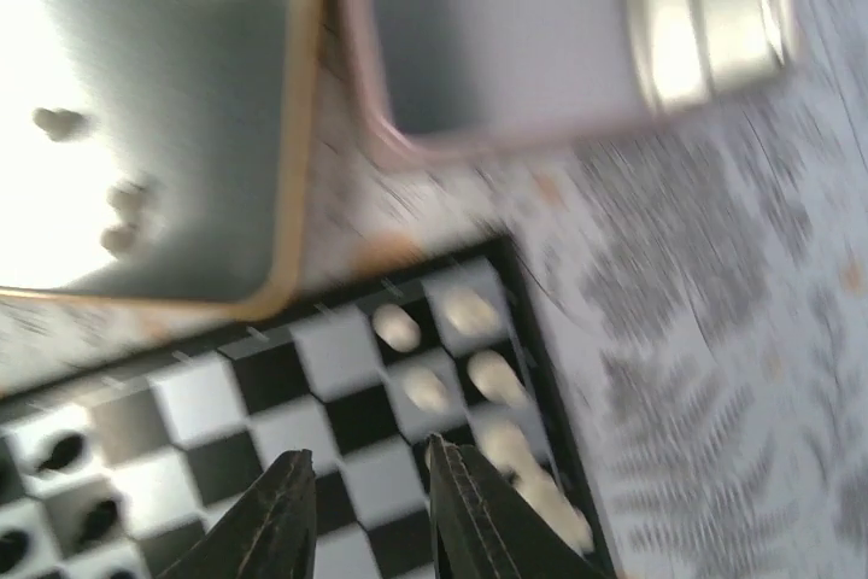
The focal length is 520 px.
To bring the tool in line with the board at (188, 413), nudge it left.
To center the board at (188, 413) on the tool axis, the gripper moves 9 cm left and 7 cm down.
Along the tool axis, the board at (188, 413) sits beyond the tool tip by 11 cm.
